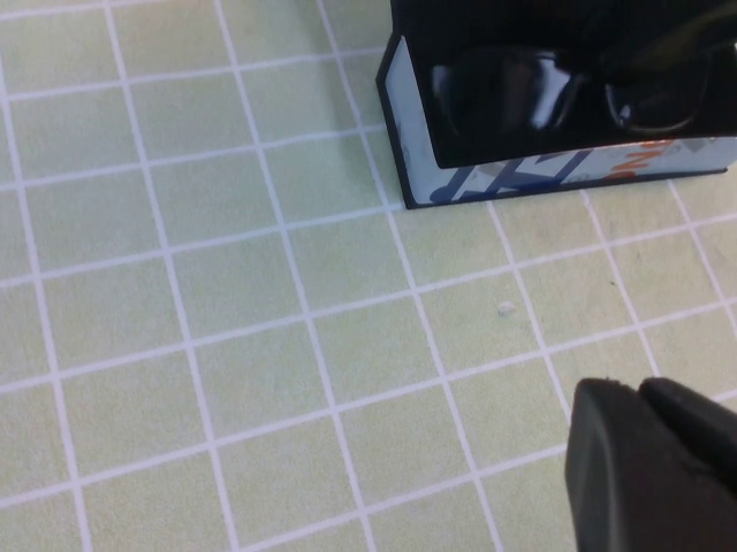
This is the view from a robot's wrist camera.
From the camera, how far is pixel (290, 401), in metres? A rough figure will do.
That's 0.27 metres.

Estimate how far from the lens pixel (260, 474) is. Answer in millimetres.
About 259 millimetres.

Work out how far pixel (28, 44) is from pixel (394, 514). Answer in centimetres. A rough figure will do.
It comes to 25 centimetres.

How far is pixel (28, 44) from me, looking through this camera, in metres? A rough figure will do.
Depth: 0.30 metres.

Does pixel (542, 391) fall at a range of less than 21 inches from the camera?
yes

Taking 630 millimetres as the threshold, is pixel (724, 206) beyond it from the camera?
no

